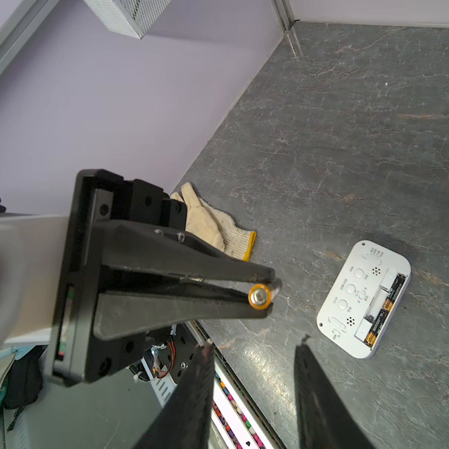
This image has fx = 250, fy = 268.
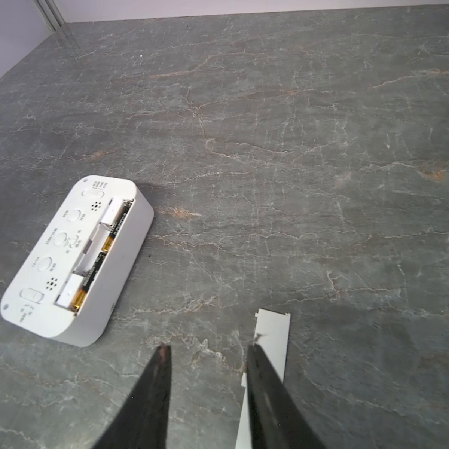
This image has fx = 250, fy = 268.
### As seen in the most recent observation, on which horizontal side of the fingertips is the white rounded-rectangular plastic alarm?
left

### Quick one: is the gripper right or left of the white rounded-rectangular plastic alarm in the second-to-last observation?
left

